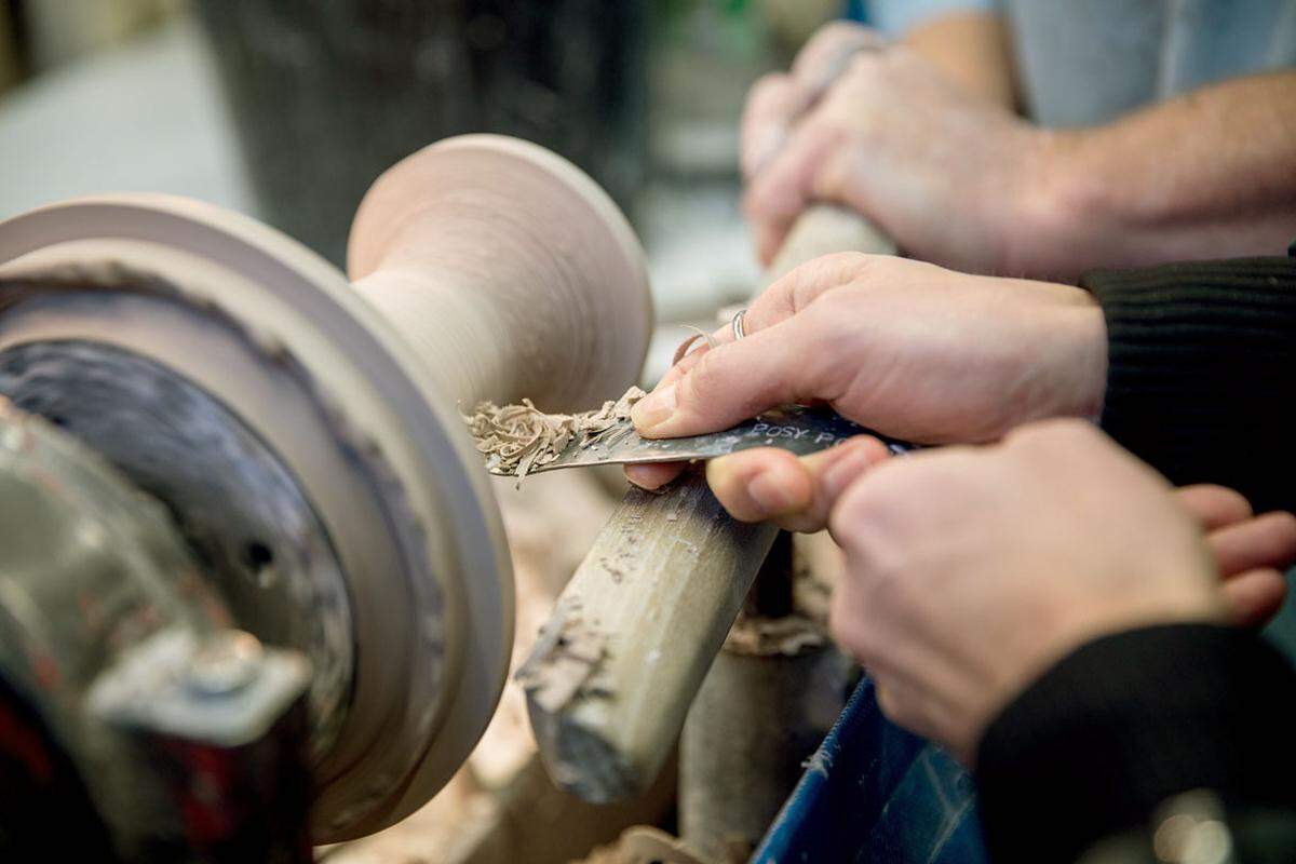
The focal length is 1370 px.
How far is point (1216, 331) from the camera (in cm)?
47.2
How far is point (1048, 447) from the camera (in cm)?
38.8
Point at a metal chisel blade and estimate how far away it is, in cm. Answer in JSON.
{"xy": [714, 444], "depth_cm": 45.3}
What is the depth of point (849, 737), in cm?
48.5
